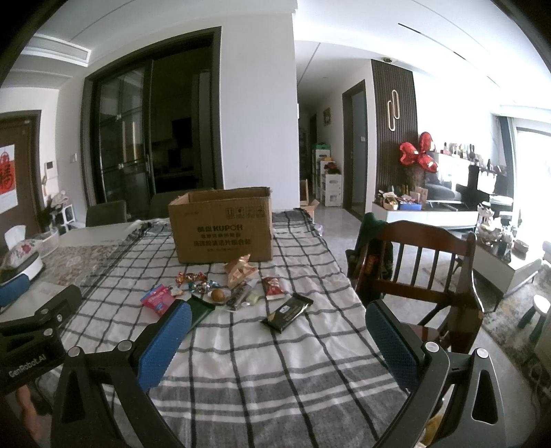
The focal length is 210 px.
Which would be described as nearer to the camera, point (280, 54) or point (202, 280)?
point (202, 280)

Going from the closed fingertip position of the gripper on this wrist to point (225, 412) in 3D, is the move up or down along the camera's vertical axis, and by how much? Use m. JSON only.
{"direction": "down", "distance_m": 0.155}

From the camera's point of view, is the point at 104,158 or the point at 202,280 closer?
the point at 202,280

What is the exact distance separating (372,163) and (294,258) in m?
2.486

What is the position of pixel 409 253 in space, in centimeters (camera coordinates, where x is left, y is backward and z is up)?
(-142.3, -200.2, -17.5)

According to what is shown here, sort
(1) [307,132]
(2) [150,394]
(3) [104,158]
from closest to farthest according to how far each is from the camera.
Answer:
(2) [150,394]
(3) [104,158]
(1) [307,132]

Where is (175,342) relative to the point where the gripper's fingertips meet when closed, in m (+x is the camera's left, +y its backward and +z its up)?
(0.050, 0.047, -0.013)

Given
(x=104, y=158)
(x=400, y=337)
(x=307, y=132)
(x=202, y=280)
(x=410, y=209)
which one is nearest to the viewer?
(x=400, y=337)

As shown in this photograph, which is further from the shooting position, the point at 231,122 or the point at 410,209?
the point at 410,209

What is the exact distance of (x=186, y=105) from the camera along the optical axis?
1.486 m

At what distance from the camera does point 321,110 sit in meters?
4.082

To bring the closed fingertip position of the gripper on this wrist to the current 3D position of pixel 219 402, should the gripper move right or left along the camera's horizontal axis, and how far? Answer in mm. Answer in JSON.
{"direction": "left", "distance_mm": 68}

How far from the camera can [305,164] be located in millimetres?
4419

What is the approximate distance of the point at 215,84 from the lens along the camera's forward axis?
4.217 feet

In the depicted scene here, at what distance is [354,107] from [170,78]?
9.044 ft

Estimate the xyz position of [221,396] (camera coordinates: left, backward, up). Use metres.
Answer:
(0.066, -0.188, -0.183)

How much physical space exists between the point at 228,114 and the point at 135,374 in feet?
5.579

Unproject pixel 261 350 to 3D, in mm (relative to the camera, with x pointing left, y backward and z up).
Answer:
(24, -258, -153)

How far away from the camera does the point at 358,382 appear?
19.7 cm

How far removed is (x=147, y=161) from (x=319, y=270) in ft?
6.049

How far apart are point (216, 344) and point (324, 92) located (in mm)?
4445

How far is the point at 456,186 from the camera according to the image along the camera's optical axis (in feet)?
7.895

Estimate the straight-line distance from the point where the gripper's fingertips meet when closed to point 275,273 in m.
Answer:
0.318

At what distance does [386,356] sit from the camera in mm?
76

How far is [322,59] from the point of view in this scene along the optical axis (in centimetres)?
207.0

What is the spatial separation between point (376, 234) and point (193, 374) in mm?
537

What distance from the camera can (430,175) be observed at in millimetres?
2295
